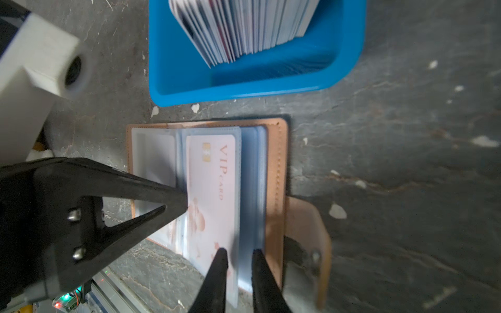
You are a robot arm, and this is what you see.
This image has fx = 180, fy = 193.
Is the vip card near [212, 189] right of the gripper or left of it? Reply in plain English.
Left for the vip card near [212, 189].

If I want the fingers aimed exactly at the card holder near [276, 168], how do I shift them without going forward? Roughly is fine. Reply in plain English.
Shift it 19 mm to the right and 37 mm up.

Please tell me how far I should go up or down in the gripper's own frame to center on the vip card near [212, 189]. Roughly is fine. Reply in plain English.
It's 19 mm up.

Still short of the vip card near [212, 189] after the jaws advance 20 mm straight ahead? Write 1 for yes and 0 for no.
1

